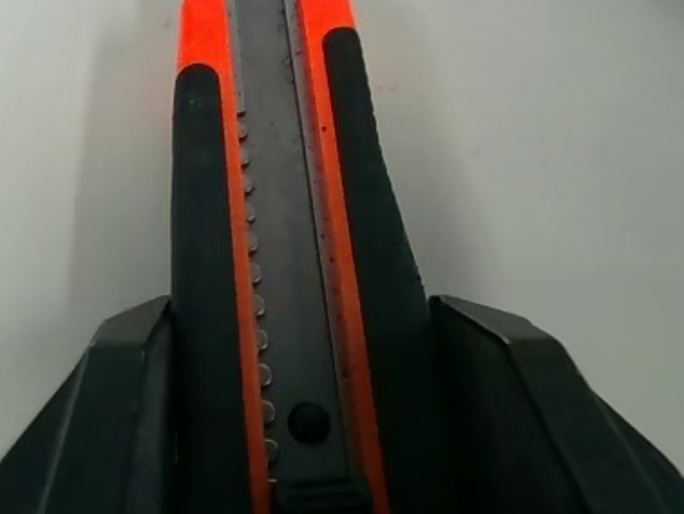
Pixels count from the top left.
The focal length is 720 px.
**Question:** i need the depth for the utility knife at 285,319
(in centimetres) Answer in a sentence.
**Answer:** The camera sees the utility knife at 285,319 at a depth of 9.4 cm.

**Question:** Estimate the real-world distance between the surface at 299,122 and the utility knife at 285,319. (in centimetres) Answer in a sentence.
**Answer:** The real-world distance between the surface at 299,122 and the utility knife at 285,319 is approximately 3.4 cm.

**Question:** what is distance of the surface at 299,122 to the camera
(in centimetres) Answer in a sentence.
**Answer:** The distance from the camera to the surface at 299,122 comes out to 11.2 cm.

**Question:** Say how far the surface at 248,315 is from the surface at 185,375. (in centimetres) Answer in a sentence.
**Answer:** The straight-line distance between the surface at 248,315 and the surface at 185,375 is 1.1 cm.

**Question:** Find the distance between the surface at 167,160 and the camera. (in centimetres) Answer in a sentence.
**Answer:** The z-distance from the camera to the surface at 167,160 is 10.3 cm.

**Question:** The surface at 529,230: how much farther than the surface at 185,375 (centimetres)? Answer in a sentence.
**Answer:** The surface at 529,230 is more remote from the camera than the surface at 185,375 by 2.2 cm.

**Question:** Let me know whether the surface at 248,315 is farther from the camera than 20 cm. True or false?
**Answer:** false

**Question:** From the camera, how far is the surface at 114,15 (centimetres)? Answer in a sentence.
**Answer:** The surface at 114,15 sits 11.6 cm from the camera.

